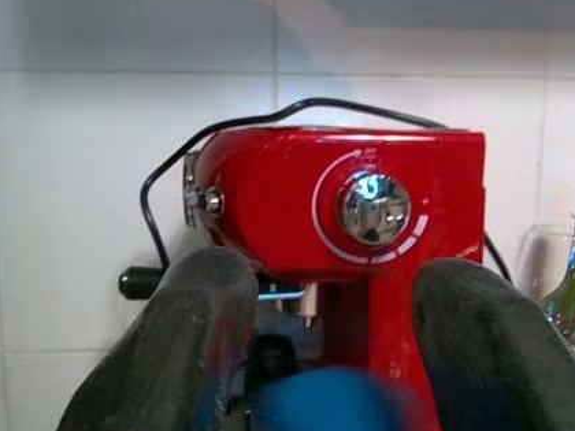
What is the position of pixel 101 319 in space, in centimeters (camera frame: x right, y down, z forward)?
(-19.6, 11.0, 58.1)

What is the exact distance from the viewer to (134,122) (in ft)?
1.840

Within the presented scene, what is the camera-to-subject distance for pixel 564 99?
0.601 m

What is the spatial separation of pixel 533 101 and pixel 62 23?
0.492 meters

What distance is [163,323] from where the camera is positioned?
2.74 inches

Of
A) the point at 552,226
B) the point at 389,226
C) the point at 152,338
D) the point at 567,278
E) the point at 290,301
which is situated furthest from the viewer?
the point at 552,226

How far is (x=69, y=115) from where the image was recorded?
0.554 meters

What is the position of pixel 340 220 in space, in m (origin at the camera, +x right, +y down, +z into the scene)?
(0.033, 0.004, 0.355)

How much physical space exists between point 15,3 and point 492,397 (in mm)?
596

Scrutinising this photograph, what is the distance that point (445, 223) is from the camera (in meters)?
0.371

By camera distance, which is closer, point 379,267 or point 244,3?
point 379,267

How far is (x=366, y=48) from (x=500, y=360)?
1.794ft

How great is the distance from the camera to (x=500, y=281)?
84mm

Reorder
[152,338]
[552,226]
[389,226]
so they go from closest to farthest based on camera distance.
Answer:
[152,338] < [389,226] < [552,226]

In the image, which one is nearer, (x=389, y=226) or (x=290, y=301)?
(x=389, y=226)

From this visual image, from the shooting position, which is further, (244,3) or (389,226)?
(244,3)

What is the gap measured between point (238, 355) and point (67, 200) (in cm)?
52.9

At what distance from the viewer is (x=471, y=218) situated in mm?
371

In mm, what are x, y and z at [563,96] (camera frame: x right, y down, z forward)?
(298, -129, 601)

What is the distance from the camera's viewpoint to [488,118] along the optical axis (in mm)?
596

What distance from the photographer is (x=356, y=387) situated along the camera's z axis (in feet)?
0.338

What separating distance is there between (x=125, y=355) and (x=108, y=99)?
0.533 metres

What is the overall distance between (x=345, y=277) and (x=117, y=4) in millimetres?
362
